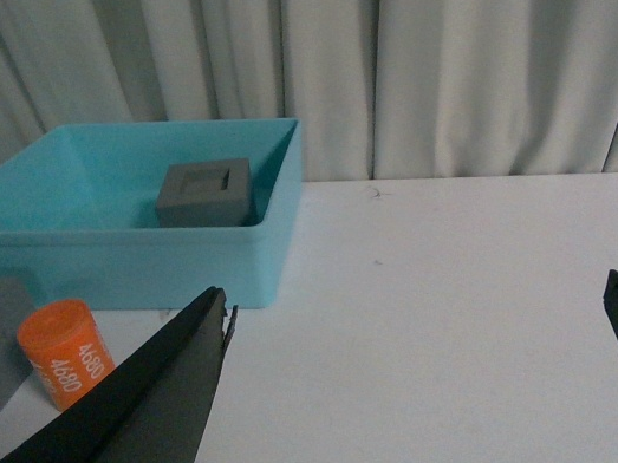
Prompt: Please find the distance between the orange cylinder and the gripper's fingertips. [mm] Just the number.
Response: 335

